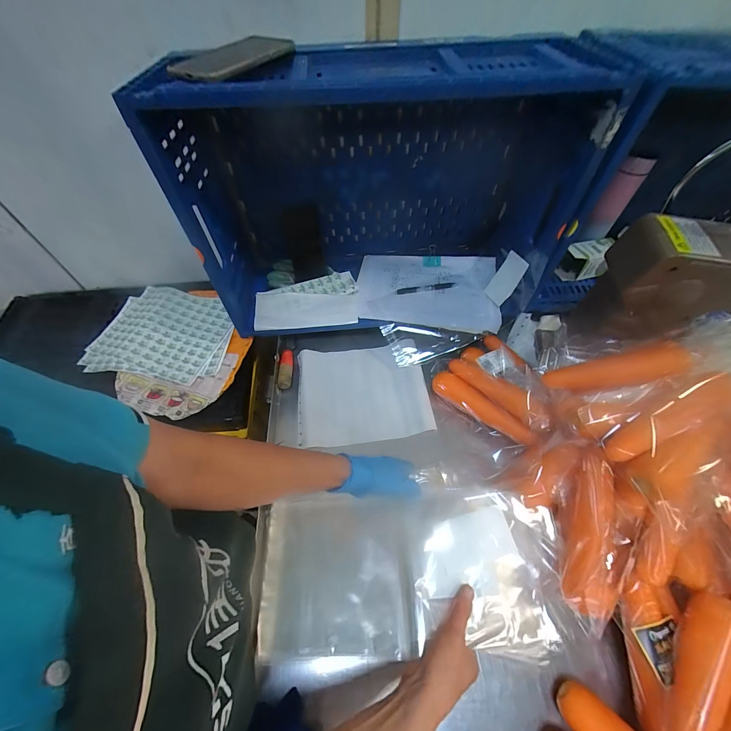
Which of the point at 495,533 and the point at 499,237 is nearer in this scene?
the point at 495,533

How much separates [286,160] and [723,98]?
0.753m

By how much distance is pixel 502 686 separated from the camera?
0.394m

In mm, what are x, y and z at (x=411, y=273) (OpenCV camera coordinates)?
(106, -213, 726)

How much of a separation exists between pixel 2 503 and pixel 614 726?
61.2 centimetres

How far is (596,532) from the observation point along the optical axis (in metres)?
0.385

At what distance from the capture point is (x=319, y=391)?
63.2cm

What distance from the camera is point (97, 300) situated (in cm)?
79.9

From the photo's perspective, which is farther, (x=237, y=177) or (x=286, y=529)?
(x=237, y=177)

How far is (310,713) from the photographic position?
37.2 centimetres

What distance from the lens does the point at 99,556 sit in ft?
0.638

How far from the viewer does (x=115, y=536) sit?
0.208m

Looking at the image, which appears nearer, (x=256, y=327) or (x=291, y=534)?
(x=291, y=534)

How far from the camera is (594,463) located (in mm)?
410

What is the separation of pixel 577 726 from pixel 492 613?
13.3cm

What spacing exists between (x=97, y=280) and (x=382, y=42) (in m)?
0.812

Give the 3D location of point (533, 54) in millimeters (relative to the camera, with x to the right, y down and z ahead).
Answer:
(245, -454, 457)

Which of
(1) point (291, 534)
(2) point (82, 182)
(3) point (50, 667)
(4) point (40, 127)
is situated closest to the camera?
(3) point (50, 667)

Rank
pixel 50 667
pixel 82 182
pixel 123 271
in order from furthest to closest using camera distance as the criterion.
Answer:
pixel 123 271 > pixel 82 182 > pixel 50 667

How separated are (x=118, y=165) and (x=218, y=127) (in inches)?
8.67

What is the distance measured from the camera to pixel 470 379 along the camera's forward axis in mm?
566

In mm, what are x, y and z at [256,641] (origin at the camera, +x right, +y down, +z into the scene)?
(-143, 363, 412)

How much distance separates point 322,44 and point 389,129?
0.499 feet
